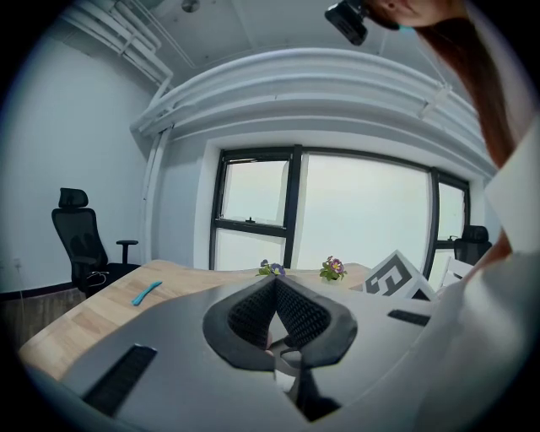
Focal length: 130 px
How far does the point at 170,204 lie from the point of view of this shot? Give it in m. Around 1.327 meters.
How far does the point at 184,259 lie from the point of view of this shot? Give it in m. Around 1.239 meters.
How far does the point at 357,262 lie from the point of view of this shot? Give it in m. Around 1.112 meters.
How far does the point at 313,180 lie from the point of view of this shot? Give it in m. Around 1.239 meters.
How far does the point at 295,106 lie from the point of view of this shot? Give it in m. Around 0.912 meters.
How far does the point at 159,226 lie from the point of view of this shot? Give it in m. Around 1.399 meters.
